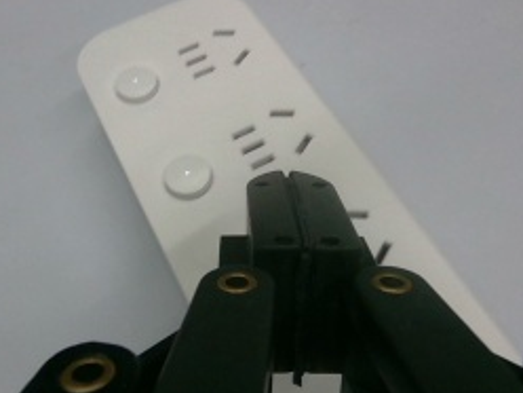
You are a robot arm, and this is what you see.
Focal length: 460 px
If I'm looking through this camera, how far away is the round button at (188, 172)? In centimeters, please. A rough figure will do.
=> Estimated at 14 centimeters.
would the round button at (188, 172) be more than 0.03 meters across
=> No
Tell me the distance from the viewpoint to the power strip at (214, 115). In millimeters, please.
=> Roughly 150 millimeters from the viewpoint.
